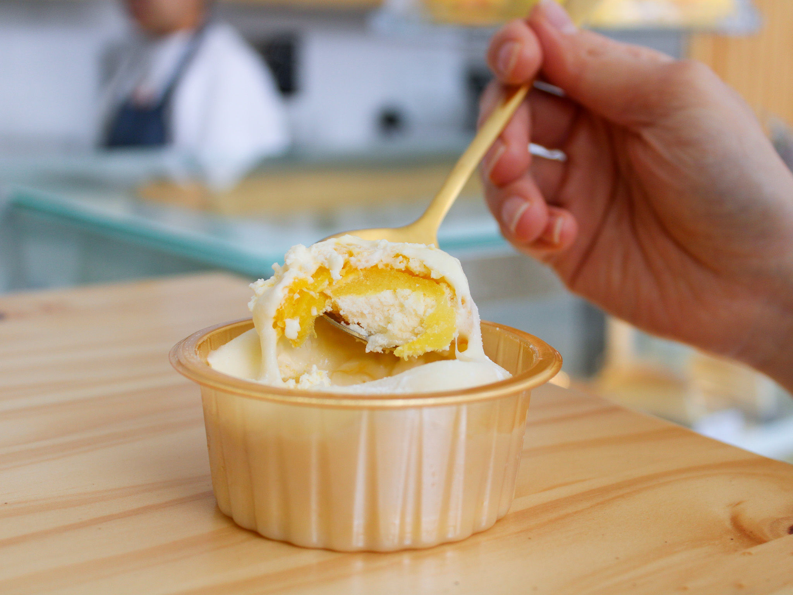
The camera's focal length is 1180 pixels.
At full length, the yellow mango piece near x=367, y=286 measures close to four centimetres.
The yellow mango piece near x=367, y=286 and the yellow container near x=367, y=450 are five centimetres apart.
